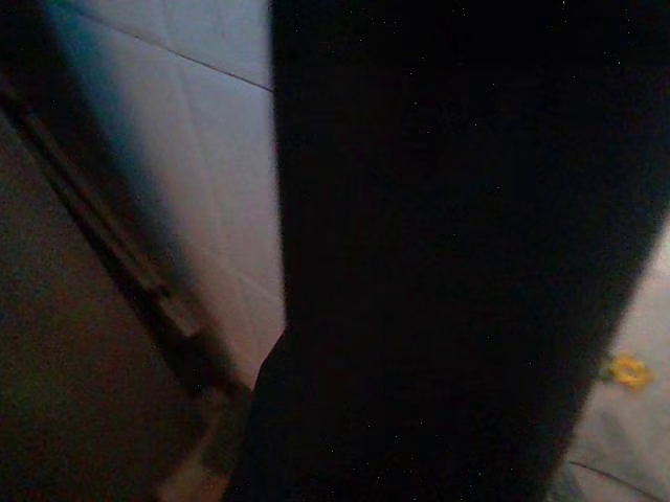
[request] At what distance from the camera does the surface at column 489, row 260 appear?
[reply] It's roughly 6 centimeters from the lens.
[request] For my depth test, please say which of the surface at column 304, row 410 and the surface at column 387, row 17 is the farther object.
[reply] The surface at column 304, row 410 is deeper.
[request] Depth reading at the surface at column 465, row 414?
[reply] Around 6 centimeters.
